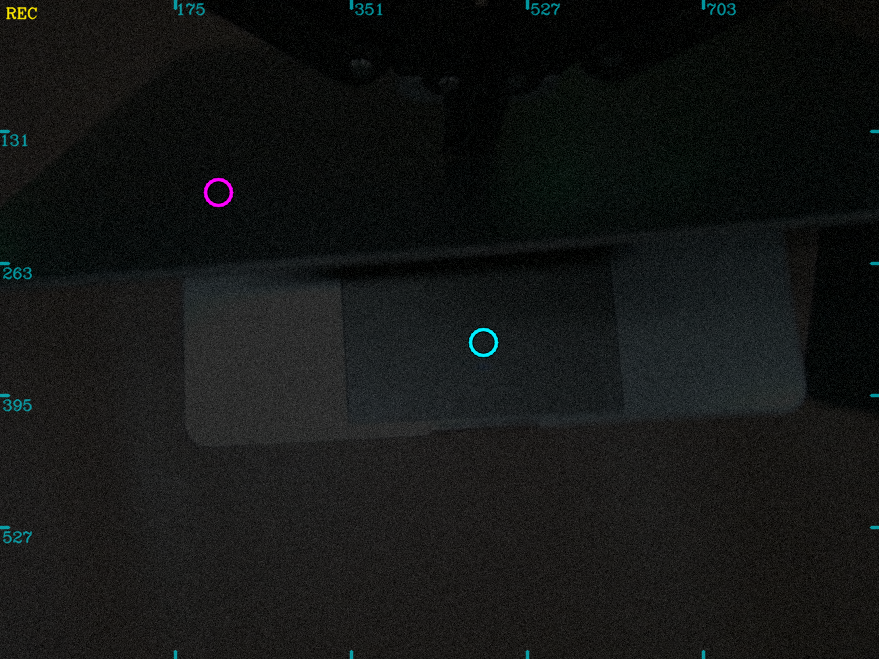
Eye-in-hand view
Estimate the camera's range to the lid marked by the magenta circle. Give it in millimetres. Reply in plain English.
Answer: Roughly 161 millimetres.
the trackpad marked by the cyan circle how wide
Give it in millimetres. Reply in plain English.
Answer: 77 millimetres, roughly.
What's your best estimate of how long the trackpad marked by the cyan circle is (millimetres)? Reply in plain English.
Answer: About 134 millimetres.
